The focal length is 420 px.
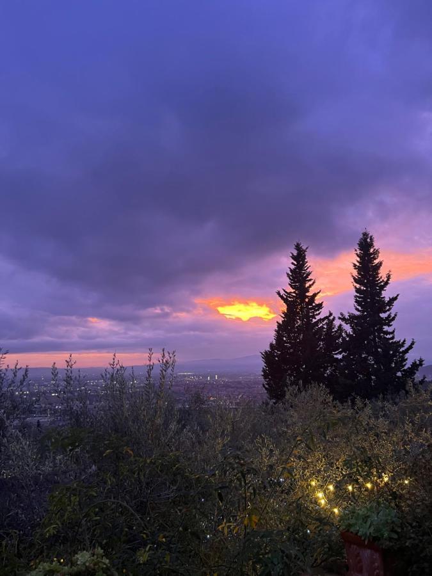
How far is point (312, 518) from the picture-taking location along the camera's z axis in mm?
4090

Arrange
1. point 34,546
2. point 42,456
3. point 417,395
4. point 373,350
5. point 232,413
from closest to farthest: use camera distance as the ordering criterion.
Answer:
point 34,546 → point 42,456 → point 232,413 → point 417,395 → point 373,350

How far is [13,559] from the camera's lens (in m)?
2.61

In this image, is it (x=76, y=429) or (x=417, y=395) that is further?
(x=417, y=395)

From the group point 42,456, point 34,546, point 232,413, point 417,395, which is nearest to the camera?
point 34,546

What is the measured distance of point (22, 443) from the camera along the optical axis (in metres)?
4.11

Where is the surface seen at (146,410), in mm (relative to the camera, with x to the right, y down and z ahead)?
(-783, 1388, 4812)

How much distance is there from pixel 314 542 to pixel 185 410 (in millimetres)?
8464

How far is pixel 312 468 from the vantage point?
5586mm

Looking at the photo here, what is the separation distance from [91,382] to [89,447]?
205 centimetres

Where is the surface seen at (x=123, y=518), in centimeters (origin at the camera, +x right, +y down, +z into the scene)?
(-61, 153, 281)

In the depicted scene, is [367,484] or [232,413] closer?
[367,484]

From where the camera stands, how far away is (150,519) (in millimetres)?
3139

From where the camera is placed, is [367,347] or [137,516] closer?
[137,516]

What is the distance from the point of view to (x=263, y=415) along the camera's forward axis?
13.5m

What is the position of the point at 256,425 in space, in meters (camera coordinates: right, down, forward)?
(1.17, 3.93, 12.16)

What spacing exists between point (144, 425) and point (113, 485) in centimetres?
137

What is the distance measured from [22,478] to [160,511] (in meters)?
1.73

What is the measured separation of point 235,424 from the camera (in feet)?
33.2

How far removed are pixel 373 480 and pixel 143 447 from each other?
2.74 m

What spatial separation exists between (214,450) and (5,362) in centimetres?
306

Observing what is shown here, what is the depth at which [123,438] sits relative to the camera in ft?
11.8

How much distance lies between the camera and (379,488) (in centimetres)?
495
